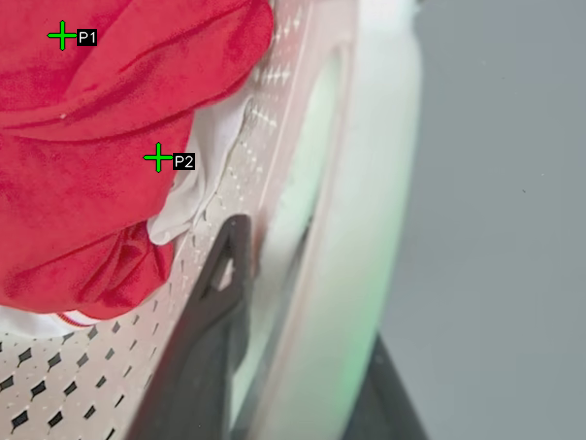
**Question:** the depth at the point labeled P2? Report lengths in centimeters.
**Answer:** Its depth is about 17.3 centimeters.

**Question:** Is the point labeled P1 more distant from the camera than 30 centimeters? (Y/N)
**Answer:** N.

